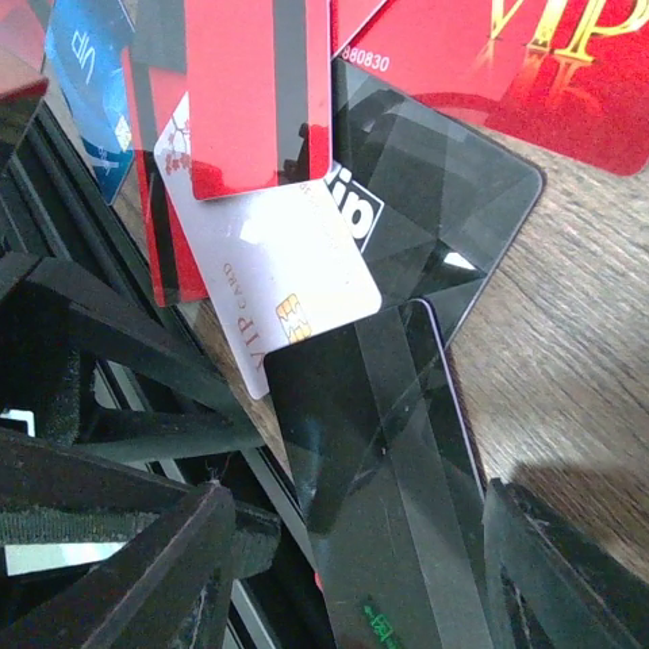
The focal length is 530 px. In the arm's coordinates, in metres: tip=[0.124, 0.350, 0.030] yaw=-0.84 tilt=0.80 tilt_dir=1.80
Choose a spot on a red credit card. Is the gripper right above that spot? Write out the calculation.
Red credit card: at (584, 80)
Going straight down, the gripper lands at: (416, 487)
Offset right in the picture ≈ 0.031 m
Offset up in the picture ≈ 0.073 m
Picture right, in the arm's axes = (cos(yaw), sin(yaw)) = (cos(-0.84), sin(-0.84)) = (0.667, -0.745)
Picture up, in the arm's axes = (-sin(yaw), cos(yaw)) = (0.745, 0.667)
Move = offset right · picture right + offset up · picture up = 0.031 · (0.667, -0.745) + 0.073 · (0.745, 0.667) = (0.075, 0.026) m
New position = tip + move = (0.124, 0.350) + (0.075, 0.026) = (0.199, 0.376) m
Distance to move = √(0.075² + 0.026²) = 0.079 m
Lined up (within 0.02 m)? 0.079 ≥ 0.02, so no
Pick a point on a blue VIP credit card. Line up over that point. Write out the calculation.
Blue VIP credit card: at (91, 33)
Going straight down, the gripper lands at: (416, 487)
Offset right in the picture ≈ -0.140 m
Offset up in the picture ≈ 0.130 m
Picture right, in the arm's axes = (cos(yaw), sin(yaw)) = (cos(-0.84), sin(-0.84)) = (0.667, -0.745)
Picture up, in the arm's axes = (-sin(yaw), cos(yaw)) = (0.745, 0.667)
Move = offset right · picture right + offset up · picture up = -0.140 · (0.667, -0.745) + 0.130 · (0.745, 0.667) = (0.003, 0.191) m
New position = tip + move = (0.124, 0.350) + (0.003, 0.191) = (0.127, 0.541) m
Distance to move = √(0.003² + 0.191²) = 0.191 m
Lined up before the move (within 0.02 m)? 0.191 ≥ 0.02, so no
